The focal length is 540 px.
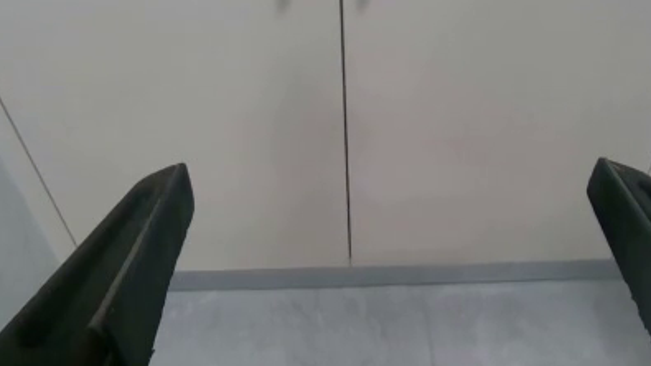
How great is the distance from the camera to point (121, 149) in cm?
69.6

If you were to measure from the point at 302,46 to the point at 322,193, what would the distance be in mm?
223

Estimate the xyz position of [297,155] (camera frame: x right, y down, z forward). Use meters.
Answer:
(-0.038, -0.035, 0.714)

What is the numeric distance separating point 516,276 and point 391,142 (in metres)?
0.426

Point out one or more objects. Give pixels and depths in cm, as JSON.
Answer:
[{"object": "grey tiled floor", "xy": [373, 363], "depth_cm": 86.5}]

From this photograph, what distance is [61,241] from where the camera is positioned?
0.800m

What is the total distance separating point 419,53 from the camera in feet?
2.033

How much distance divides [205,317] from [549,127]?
63.7 cm

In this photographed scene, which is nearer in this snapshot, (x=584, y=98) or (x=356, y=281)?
(x=584, y=98)

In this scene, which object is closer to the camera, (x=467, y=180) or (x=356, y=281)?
(x=467, y=180)

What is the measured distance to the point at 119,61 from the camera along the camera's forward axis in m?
0.619

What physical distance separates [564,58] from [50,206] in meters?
0.691

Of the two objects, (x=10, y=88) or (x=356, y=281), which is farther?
(x=356, y=281)

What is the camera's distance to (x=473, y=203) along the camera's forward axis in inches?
30.57

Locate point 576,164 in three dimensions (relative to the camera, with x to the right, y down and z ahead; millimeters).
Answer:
(343, -26, 727)

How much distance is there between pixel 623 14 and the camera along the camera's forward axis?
1.929 feet

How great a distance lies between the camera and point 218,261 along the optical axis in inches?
33.09

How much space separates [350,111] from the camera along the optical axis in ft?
2.196
